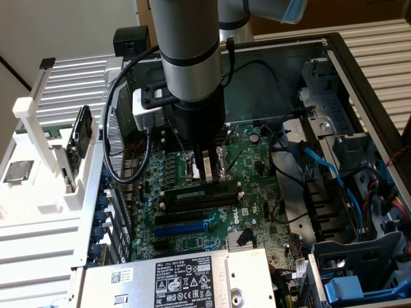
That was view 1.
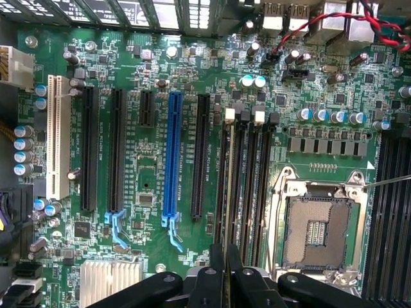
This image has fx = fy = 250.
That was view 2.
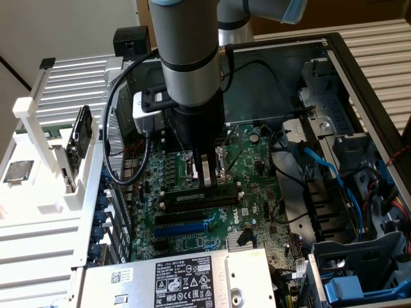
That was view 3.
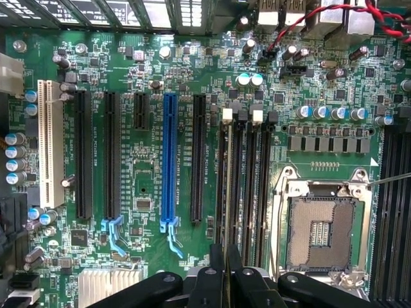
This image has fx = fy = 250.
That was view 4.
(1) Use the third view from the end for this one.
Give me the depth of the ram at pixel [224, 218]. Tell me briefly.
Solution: It's roughly 198 millimeters from the lens.
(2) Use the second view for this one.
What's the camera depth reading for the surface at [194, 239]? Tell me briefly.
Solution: Depth: 201 millimeters.
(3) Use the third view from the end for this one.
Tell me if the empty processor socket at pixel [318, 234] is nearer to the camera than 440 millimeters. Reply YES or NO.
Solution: YES.
